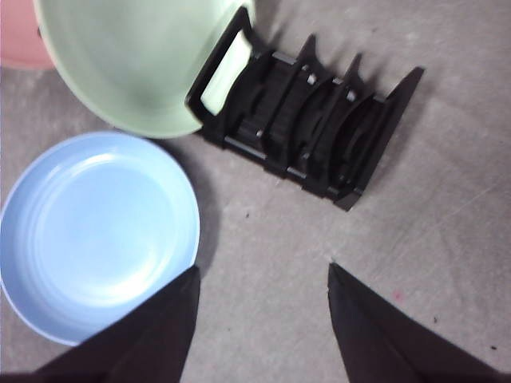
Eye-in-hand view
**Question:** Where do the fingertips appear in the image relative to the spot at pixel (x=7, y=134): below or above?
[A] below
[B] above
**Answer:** [A] below

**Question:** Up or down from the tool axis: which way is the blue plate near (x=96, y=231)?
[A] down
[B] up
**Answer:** [A] down

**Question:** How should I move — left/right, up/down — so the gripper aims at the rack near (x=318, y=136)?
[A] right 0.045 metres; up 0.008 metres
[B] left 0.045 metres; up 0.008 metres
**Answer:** [A] right 0.045 metres; up 0.008 metres

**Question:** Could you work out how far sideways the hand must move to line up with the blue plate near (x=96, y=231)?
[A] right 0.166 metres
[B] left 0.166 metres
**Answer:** [B] left 0.166 metres

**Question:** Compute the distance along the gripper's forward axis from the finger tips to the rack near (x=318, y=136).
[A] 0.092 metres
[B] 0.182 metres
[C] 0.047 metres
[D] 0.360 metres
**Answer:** [B] 0.182 metres

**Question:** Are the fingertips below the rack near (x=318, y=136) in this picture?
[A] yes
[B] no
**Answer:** [A] yes

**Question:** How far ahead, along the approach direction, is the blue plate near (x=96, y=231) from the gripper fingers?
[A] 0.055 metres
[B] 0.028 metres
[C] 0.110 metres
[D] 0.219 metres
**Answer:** [D] 0.219 metres

